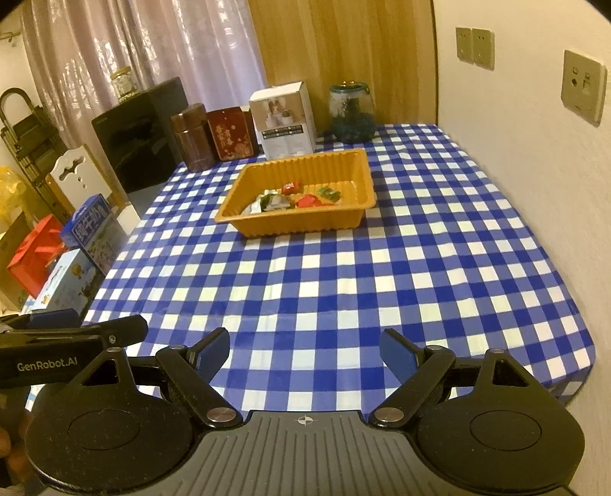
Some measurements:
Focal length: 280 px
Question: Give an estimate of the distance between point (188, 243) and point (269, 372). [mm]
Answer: 338 millimeters

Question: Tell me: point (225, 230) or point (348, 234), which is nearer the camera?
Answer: point (348, 234)

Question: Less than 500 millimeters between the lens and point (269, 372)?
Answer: yes

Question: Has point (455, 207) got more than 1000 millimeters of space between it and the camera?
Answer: no

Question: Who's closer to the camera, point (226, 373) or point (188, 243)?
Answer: point (226, 373)

